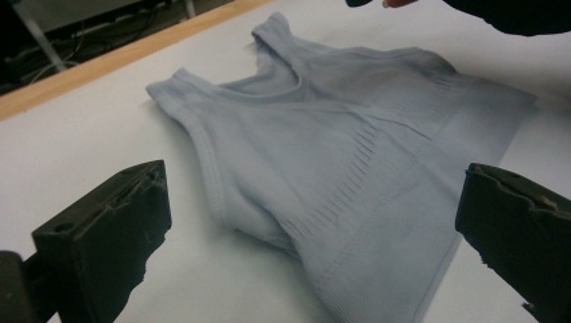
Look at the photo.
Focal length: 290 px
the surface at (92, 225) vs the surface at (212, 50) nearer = The surface at (92, 225).
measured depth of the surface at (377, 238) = 19.4 cm.
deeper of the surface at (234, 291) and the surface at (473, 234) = The surface at (234, 291).
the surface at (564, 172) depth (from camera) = 24.3 cm.
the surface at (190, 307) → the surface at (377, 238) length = 13.0 cm.
